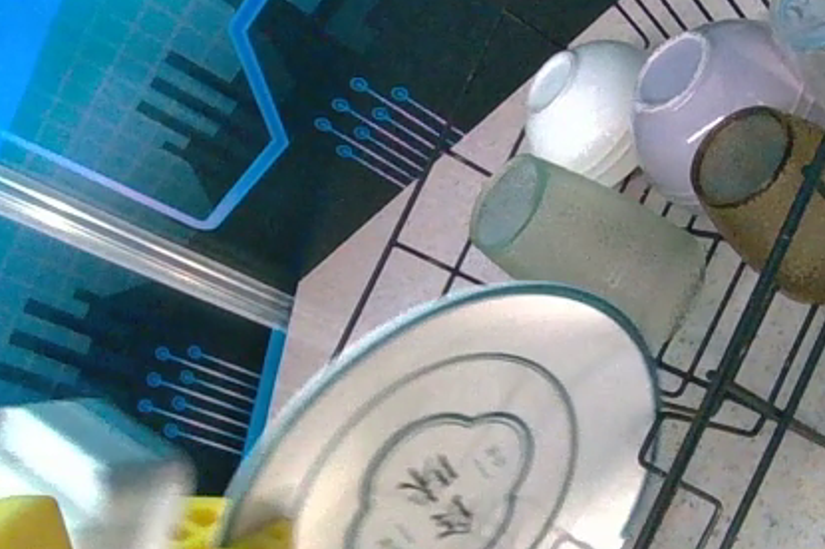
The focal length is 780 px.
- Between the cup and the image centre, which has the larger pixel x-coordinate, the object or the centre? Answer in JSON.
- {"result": "the object"}
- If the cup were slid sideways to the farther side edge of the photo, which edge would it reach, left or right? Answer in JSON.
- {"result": "left"}
